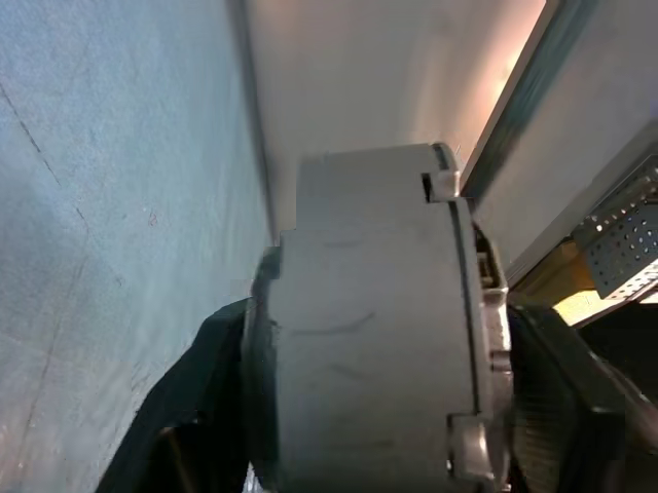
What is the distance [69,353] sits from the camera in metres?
0.152

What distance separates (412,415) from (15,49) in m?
0.167

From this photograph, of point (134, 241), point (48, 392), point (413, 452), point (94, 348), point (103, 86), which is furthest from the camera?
point (134, 241)

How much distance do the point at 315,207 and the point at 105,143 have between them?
0.516ft

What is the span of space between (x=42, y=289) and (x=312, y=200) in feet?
0.382

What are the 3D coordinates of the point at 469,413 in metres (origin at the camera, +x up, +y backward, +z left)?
(-0.026, -0.063, -0.022)

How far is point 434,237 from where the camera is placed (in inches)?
2.90

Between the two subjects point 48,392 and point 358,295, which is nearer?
point 358,295

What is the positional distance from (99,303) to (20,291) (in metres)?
0.049

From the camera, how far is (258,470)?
0.070 metres

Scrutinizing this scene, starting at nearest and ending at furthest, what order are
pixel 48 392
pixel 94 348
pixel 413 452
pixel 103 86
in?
pixel 413 452, pixel 48 392, pixel 94 348, pixel 103 86

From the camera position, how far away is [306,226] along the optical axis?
78mm

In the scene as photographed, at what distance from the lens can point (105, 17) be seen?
0.636 ft

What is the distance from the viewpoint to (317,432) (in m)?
0.063

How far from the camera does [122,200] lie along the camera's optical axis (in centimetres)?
20.4

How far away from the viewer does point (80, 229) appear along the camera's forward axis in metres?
0.164

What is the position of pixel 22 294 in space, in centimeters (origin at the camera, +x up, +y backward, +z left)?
(-1.4, -12.9, 10.2)

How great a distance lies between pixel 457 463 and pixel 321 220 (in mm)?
48

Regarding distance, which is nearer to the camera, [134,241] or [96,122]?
[96,122]

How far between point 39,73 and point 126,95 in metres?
0.077

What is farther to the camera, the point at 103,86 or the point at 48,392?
the point at 103,86

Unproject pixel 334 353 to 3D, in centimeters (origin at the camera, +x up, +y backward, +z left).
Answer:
(-1.7, -6.6, -0.1)

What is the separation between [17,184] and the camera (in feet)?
0.425
